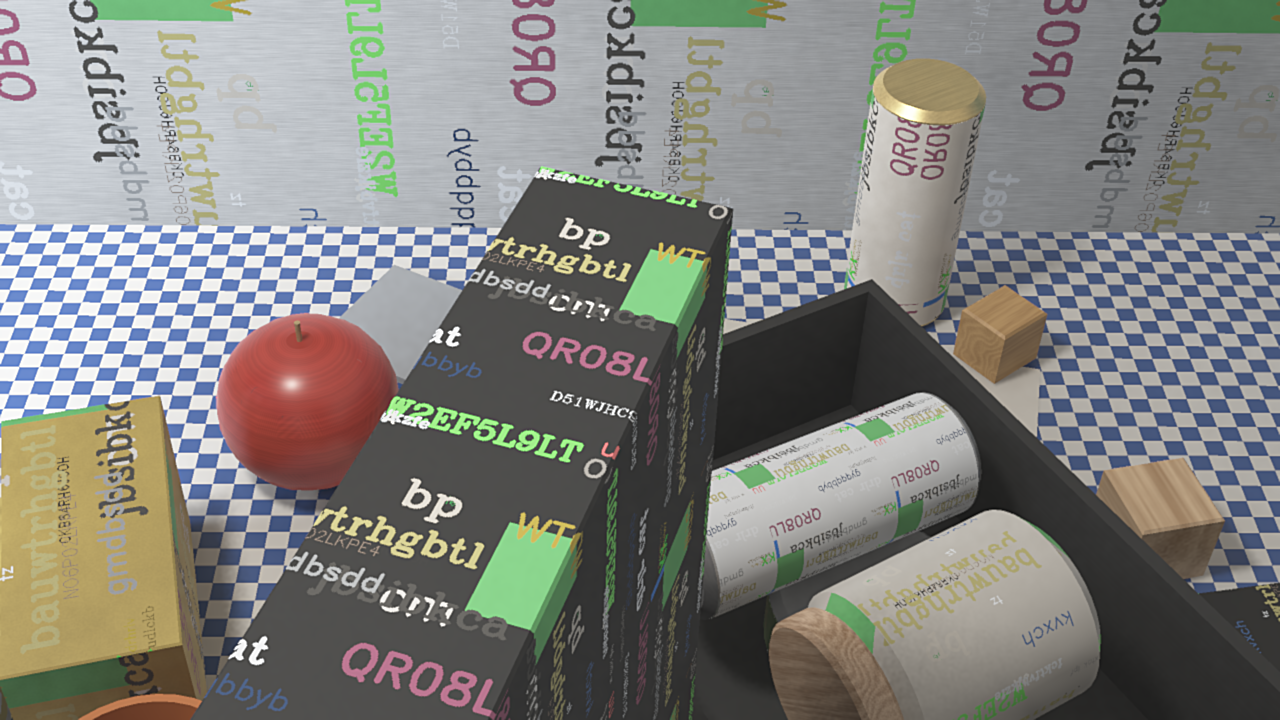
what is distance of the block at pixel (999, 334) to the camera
0.799 m.
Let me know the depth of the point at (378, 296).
0.848 m.
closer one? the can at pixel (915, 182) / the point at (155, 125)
The can at pixel (915, 182).
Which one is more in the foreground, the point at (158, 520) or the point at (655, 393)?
The point at (655, 393).
